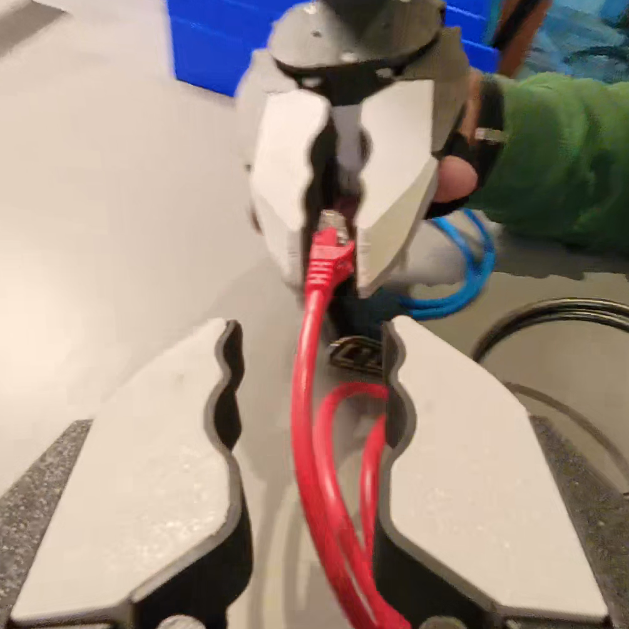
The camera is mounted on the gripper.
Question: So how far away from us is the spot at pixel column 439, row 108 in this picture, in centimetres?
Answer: The camera is 19.6 cm from the spot at pixel column 439, row 108.

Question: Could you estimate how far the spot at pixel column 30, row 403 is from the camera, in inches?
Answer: About 8.9 in from the camera.

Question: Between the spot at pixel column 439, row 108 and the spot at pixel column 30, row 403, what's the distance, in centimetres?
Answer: It's about 21.2 cm.

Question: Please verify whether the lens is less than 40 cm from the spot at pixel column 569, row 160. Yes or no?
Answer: yes

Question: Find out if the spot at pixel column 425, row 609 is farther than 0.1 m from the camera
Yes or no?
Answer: no

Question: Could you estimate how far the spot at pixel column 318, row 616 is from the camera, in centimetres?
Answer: I'd say 18.6 cm.

